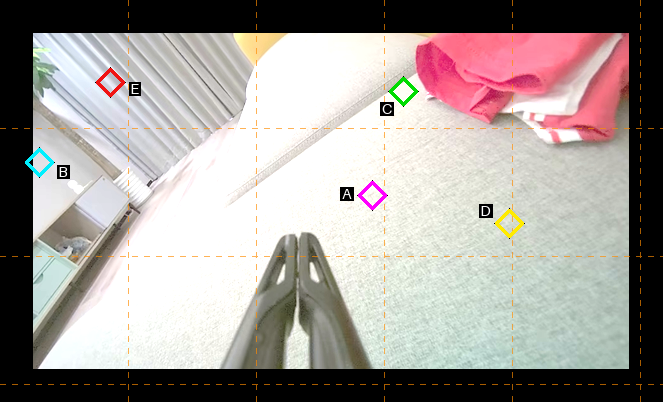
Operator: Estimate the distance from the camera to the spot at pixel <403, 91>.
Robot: 15.3 in.
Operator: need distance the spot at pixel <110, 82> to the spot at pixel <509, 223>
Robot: 160.3 in.
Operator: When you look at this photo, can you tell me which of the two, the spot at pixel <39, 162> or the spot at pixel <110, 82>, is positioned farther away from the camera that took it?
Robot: The spot at pixel <110, 82>.
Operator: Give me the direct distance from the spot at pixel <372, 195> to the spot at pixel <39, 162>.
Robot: 134.9 in.
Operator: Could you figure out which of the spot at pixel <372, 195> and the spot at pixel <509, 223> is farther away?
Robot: The spot at pixel <372, 195>.
